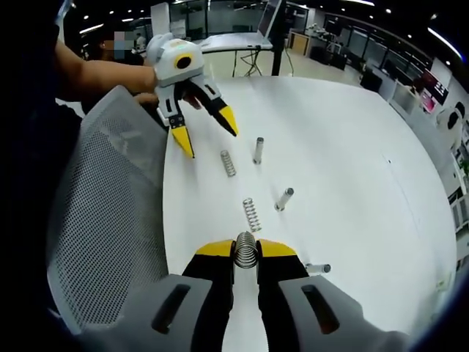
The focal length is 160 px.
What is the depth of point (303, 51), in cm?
334.5
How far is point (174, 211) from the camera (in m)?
0.234
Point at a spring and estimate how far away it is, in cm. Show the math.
Position in the image: (250, 208)
Edge pixels: (246, 198), (257, 231)
Size in the image = √((257 − 246)² + (231 − 198)²) = 35 px
Physical size ≈ 5.4 cm
Depth = focal length × physical size / size in the image = 160 × 5.4 / 35 = 24.7 cm
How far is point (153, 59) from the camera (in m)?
0.147
